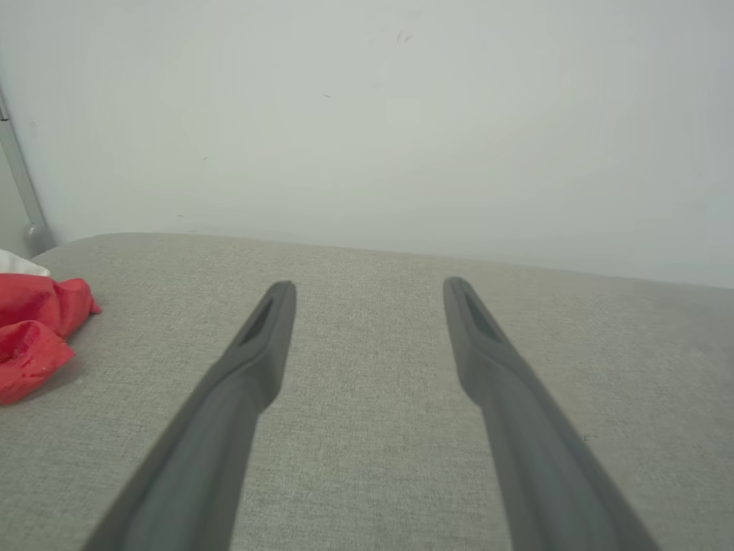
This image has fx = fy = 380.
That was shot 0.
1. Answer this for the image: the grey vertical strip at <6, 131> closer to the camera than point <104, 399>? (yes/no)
no
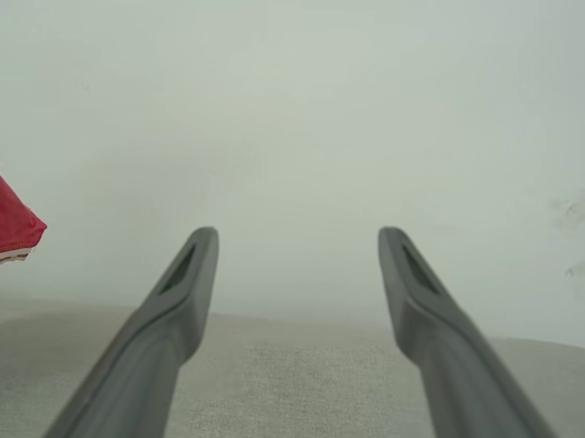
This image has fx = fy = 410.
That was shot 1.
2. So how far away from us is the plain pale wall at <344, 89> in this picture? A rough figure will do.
0.55 m
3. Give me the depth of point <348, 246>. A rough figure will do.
0.61 m
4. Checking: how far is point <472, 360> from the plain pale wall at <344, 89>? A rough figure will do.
0.53 m
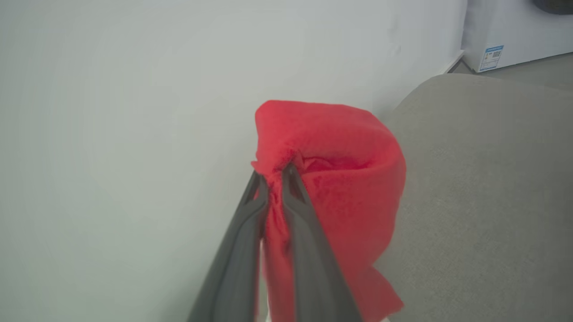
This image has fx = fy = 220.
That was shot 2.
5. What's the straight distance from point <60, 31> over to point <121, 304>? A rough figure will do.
0.63 m
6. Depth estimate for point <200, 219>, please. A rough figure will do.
0.54 m
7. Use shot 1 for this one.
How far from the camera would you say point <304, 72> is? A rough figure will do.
0.55 m
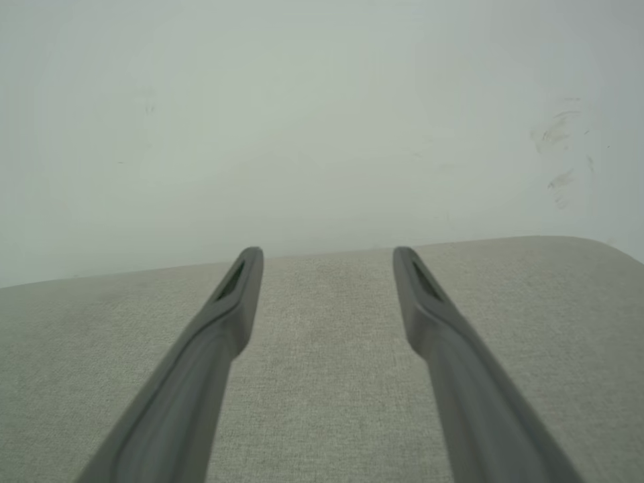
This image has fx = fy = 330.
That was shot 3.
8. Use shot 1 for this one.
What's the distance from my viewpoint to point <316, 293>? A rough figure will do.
0.64 m
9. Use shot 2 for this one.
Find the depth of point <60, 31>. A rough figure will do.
0.28 m
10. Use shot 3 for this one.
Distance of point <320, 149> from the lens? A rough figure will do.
0.62 m
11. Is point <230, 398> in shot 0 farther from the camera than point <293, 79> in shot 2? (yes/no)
no
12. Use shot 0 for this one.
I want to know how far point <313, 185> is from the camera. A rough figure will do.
0.65 m
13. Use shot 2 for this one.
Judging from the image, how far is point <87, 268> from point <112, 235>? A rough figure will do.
0.10 m
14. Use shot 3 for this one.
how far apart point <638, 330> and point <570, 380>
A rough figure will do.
0.10 m
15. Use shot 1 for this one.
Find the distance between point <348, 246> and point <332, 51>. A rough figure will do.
0.28 m
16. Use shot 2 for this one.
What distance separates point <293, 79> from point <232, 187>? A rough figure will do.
0.30 m
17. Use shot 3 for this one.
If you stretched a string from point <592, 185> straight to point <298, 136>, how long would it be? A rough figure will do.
0.56 m
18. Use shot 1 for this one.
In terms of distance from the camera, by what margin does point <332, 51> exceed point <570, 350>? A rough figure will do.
0.09 m
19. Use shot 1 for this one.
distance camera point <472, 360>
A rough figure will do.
0.07 m
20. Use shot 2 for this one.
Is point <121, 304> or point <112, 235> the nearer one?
point <112, 235>
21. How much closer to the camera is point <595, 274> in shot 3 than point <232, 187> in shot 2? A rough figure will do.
0.18 m
